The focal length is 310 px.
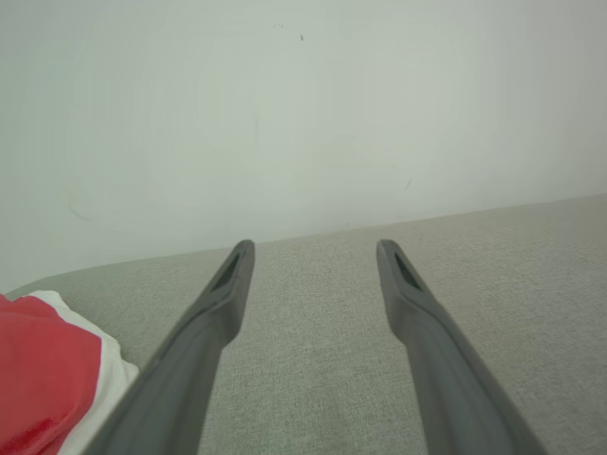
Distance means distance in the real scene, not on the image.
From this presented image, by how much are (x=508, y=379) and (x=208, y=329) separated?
0.658 ft

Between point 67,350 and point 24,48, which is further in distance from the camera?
point 24,48

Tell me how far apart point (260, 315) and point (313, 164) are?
309 mm

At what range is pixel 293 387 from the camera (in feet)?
0.648

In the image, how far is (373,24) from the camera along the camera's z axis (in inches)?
16.88

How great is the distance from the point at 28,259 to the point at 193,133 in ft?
1.168

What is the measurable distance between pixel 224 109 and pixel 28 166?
12.09 inches

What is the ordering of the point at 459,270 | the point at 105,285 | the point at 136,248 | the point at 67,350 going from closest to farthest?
the point at 67,350, the point at 459,270, the point at 105,285, the point at 136,248

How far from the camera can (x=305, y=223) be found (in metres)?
0.549

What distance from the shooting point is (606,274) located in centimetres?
26.3

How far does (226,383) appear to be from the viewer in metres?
0.204

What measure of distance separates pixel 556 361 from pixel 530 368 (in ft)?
0.063

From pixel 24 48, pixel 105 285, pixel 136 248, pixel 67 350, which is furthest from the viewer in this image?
pixel 136 248

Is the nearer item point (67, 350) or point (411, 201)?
point (67, 350)

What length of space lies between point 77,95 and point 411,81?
489 millimetres

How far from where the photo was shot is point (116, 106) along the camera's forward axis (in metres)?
0.433

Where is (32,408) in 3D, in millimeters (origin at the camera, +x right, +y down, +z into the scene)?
(-153, 103, 171)

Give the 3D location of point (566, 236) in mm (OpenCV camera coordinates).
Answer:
(292, 10, 328)

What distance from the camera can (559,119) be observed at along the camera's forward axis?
528mm

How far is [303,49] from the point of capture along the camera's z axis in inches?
16.99

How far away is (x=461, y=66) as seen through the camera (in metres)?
0.469

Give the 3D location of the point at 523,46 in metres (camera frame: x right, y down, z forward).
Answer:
(0.355, -0.293, 0.467)
